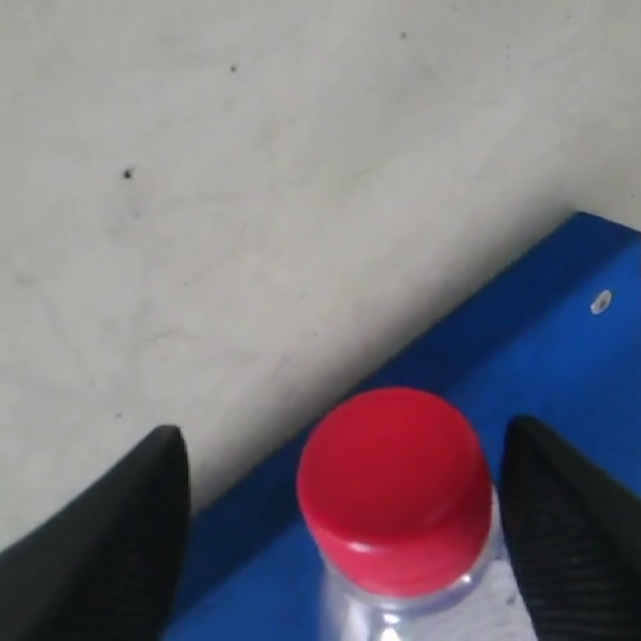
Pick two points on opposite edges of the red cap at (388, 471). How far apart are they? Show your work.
True span ~ 3.4 cm
Edge pixels: (361, 393), (432, 596)
Apparent span = sqrt((432 - 361)**2 + (596 - 393)**2) = 215 px
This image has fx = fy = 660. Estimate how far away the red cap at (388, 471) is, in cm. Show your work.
Depth = focal length * true span / apparent span = 660 * 3.4 / 215 = 10.4 cm
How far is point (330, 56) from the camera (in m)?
0.139
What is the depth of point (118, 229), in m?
0.129
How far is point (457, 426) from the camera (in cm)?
10.9
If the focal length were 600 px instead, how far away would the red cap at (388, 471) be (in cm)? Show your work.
Depth = focal length * true span / apparent span = 600 * 3.4 / 215 = 9.5 cm
